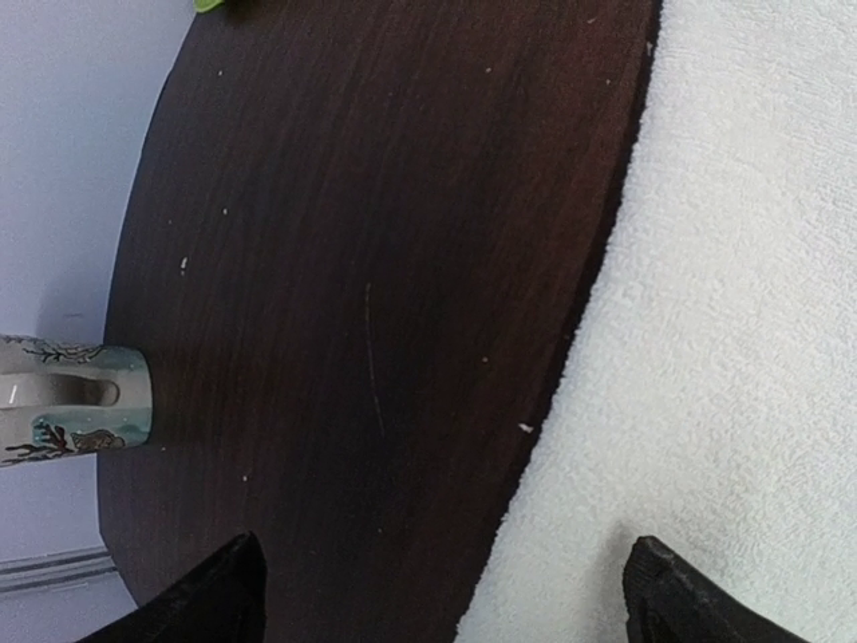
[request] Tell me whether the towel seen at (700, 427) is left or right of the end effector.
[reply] The towel seen at (700, 427)? right.
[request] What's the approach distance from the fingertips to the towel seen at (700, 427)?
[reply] About 0.016 meters, forward only.
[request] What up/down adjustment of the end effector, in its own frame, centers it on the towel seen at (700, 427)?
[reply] It's 0.026 meters up in the gripper's frame.
